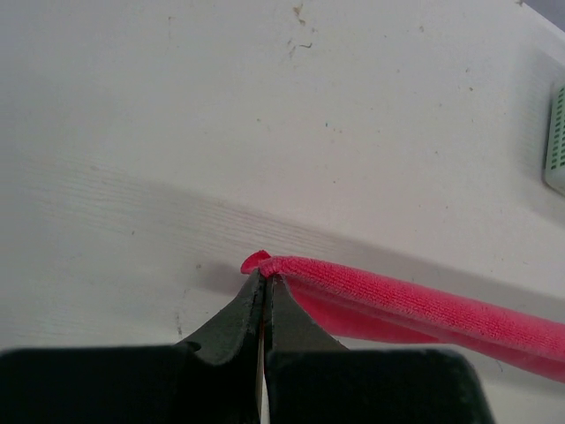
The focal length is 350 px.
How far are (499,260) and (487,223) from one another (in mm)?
51

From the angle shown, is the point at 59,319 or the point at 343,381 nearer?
the point at 343,381

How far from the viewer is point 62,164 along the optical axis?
0.886 feet

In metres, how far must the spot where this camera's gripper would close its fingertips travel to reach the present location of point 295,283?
0.01

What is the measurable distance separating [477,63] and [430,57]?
9.1cm

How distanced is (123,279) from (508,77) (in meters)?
0.58

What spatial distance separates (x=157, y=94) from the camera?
12.07 inches

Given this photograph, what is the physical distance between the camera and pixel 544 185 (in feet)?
1.68

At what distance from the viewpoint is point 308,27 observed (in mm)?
381

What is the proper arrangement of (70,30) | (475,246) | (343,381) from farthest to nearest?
(475,246) → (70,30) → (343,381)

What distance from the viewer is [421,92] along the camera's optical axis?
1.431 ft

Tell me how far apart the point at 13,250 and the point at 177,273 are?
11.9 cm

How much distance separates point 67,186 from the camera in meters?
0.27

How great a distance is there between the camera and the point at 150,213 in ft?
0.96

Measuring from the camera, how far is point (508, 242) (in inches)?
18.32

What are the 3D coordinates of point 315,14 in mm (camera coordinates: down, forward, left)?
(-227, 387, -31)

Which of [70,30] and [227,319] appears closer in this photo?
[227,319]

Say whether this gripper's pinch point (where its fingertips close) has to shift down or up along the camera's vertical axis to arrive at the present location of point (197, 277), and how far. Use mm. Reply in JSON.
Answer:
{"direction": "down", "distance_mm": 30}

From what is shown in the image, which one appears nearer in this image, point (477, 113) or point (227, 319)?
point (227, 319)

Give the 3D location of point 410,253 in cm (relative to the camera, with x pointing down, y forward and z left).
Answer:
(4.5, 39.6, -14.1)

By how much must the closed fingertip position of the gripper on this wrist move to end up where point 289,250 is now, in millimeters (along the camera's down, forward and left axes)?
(10, 188, -9)

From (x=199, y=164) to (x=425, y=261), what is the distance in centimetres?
27.8

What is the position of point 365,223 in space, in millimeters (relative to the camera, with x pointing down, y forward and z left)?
(9, 376, -85)

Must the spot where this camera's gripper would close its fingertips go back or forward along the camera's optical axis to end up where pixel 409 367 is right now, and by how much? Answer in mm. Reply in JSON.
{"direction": "back", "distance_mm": 116}

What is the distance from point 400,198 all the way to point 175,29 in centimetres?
29.4

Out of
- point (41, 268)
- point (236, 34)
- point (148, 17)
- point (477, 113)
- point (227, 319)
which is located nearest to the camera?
point (227, 319)

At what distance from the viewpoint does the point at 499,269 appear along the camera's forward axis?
45.0 centimetres
